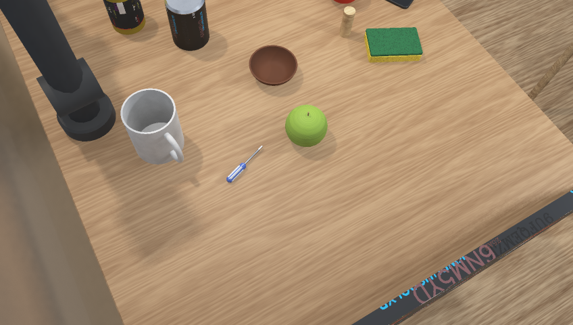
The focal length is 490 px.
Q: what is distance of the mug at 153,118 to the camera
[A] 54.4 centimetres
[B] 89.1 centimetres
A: [B] 89.1 centimetres
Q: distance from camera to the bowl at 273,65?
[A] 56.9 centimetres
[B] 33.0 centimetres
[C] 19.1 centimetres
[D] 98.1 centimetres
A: [D] 98.1 centimetres
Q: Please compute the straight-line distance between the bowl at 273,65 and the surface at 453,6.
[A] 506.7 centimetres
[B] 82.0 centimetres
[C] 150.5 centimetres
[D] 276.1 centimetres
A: [C] 150.5 centimetres
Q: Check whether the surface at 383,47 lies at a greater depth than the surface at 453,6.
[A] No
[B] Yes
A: [A] No
